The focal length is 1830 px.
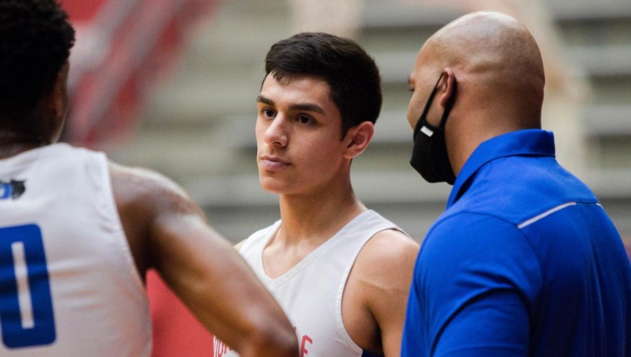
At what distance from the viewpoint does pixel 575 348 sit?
4.41 metres

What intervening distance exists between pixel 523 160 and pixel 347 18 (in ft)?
43.2

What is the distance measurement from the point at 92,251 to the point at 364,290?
2.01 m

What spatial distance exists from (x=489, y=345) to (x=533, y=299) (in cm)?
24

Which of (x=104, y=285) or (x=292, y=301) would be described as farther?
(x=292, y=301)

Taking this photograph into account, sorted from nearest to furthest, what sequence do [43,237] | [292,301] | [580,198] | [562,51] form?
[43,237] < [580,198] < [292,301] < [562,51]

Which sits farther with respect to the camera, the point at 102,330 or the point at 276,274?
the point at 276,274

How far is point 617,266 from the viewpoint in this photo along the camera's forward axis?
478cm

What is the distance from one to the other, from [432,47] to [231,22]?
52.2 feet

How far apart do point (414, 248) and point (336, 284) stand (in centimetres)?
28

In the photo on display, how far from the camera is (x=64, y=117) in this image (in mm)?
4258

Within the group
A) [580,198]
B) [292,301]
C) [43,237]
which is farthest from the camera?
[292,301]

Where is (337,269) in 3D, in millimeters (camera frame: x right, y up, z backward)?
(73, -300, -6051)

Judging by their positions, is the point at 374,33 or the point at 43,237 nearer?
the point at 43,237

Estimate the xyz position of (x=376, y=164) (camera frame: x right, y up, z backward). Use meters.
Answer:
(0.63, 0.15, -18.87)

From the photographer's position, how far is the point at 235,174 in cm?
1925

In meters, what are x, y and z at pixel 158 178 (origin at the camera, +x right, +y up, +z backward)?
(-0.35, 0.00, -4.09)

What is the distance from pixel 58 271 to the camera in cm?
389

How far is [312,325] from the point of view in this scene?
19.1ft

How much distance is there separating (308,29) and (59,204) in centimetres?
1352

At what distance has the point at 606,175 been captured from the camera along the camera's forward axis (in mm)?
17484

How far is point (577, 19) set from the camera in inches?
737

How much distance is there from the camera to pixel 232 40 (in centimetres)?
2083
